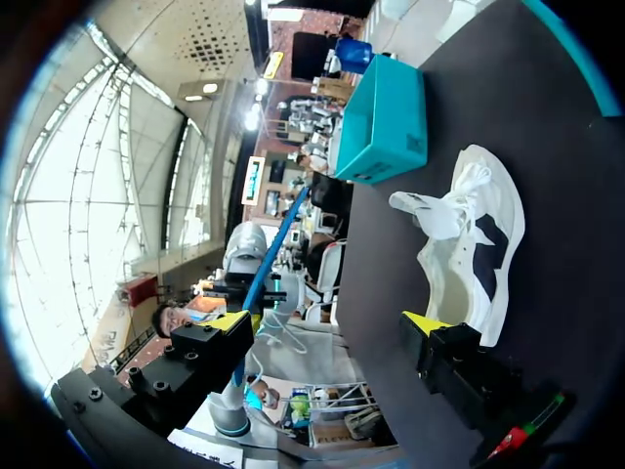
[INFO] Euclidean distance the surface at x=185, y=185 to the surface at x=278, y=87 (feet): 14.2
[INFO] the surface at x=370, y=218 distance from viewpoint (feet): 2.4
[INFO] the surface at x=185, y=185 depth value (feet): 17.5
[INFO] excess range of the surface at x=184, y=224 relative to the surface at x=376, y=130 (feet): 17.4
